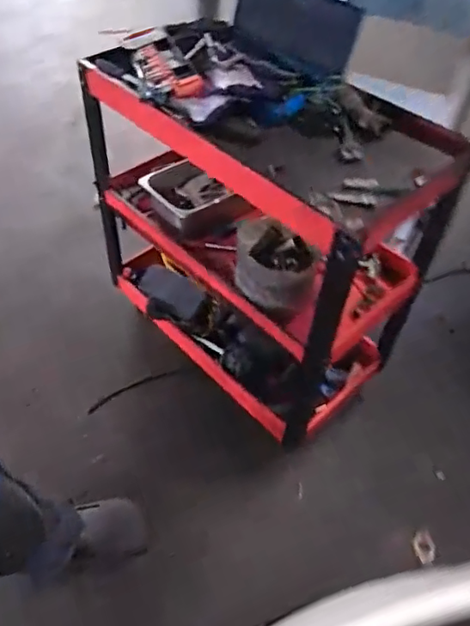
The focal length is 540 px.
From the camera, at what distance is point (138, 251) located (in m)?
1.49

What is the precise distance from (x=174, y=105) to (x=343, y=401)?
2.470 ft

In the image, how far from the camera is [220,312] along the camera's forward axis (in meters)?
1.37

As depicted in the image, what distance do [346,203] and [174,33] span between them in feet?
1.99

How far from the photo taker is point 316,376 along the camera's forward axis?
1284 millimetres

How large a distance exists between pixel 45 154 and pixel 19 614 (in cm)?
158.2

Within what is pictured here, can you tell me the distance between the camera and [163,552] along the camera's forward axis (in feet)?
4.25

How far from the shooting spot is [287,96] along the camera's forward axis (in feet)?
3.19

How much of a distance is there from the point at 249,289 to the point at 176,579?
2.331 ft

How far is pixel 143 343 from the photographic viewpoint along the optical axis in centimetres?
148.7

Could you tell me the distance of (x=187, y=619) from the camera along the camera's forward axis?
48.11 inches

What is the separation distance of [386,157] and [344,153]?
0.229 ft

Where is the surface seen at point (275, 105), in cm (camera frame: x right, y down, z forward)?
(7.4, -38.2, 97.6)

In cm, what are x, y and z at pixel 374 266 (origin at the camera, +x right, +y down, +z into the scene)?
(29.5, -10.0, 116.0)

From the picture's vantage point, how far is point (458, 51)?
1.17 m

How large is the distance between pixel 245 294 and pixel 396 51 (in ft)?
2.04

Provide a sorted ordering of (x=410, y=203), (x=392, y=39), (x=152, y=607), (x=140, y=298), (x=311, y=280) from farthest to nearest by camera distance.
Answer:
(x=140, y=298) > (x=152, y=607) > (x=392, y=39) > (x=311, y=280) > (x=410, y=203)

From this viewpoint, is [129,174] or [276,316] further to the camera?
[129,174]

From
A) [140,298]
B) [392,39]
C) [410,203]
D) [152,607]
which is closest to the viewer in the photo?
[410,203]

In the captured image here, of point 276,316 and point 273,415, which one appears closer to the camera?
point 276,316

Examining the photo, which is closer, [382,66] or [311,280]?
[311,280]

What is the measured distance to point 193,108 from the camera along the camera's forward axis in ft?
3.08

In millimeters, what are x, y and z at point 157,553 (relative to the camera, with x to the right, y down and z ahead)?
(-181, 557, 1283)
